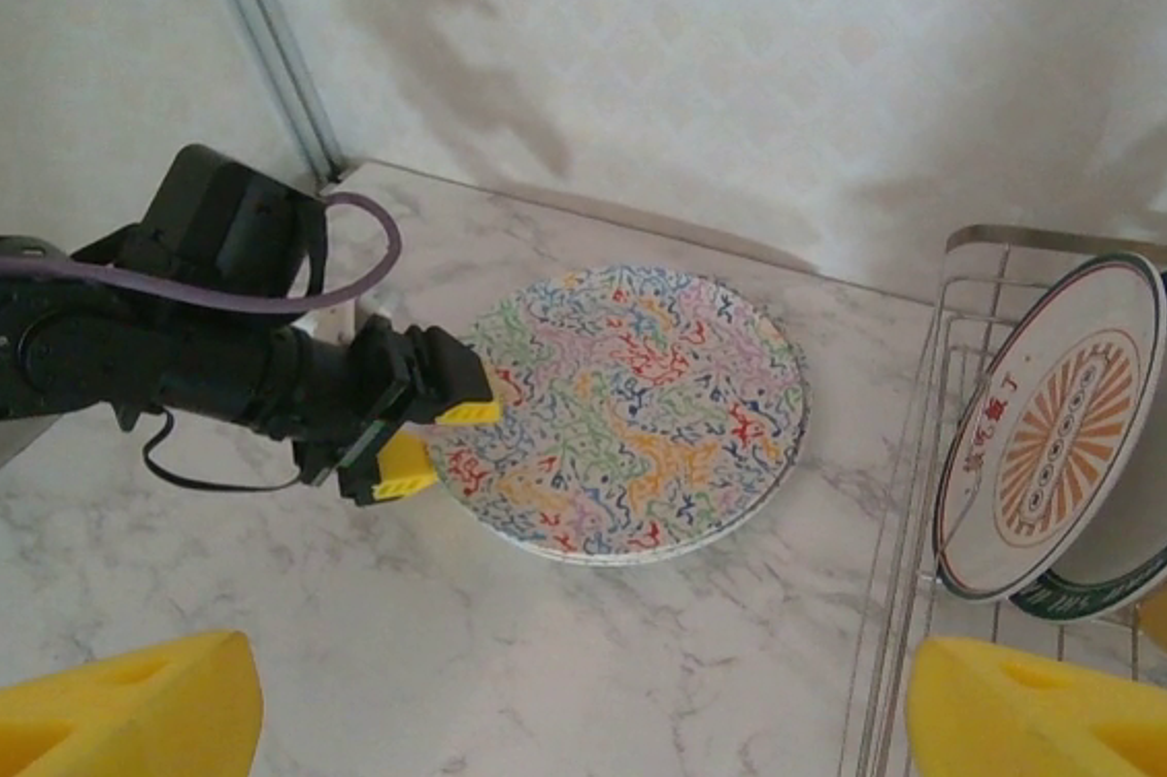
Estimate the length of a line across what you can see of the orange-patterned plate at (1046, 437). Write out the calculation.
True size ~ 17.6 cm
Edges: (961, 596), (1141, 257)
Size in the image = sqrt((1141 - 961)**2 + (596 - 257)**2) = 384 px
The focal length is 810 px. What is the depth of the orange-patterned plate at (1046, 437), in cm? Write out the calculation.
Depth = focal length * true size / size in the image = 810 * 17.6 / 384 = 37.1 cm
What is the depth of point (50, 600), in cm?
54.1
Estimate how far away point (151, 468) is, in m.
0.583
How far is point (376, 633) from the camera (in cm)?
48.4
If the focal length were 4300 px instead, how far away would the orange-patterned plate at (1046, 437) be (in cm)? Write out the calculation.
Depth = focal length * true size / size in the image = 4300 * 17.6 / 384 = 197.1 cm
